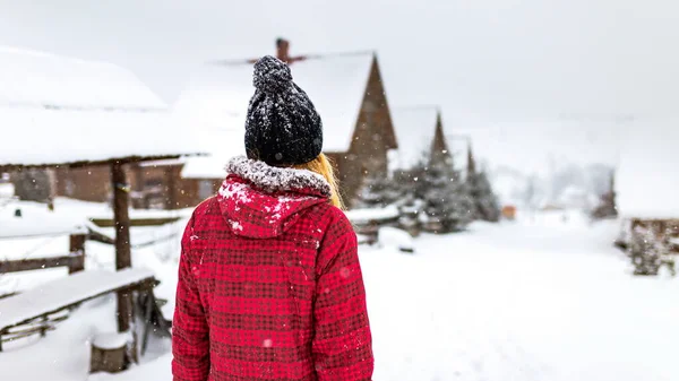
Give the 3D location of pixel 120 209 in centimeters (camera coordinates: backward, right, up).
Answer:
(-687, -356, -31)

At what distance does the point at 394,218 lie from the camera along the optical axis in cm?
1734

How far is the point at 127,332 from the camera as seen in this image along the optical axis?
605 centimetres

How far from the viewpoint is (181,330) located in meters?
1.71

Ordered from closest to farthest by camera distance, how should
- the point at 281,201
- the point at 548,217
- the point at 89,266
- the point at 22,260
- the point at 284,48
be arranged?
the point at 281,201 → the point at 22,260 → the point at 89,266 → the point at 284,48 → the point at 548,217

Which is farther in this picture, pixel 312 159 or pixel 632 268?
pixel 632 268

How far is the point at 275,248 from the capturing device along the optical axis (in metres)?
1.48

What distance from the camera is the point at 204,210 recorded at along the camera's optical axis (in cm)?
163

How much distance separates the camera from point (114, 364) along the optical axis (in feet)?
18.3

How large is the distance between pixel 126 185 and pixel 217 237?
597 centimetres

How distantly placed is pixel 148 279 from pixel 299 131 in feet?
19.8

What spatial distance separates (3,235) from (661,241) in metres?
14.5

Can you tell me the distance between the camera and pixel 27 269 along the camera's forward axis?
652 centimetres

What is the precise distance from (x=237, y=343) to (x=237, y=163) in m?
0.67

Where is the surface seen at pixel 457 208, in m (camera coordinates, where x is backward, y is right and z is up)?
(-20.91, 5.85, -0.90)

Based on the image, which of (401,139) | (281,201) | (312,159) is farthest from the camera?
(401,139)

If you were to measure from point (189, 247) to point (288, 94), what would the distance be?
0.71 m

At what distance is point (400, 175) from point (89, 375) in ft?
51.7

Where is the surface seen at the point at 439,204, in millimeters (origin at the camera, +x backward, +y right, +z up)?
(-19750, 4682, -635)

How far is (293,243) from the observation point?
1.47 meters

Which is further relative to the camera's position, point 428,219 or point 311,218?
point 428,219

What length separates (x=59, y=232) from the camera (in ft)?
22.0

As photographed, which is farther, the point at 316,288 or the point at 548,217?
the point at 548,217
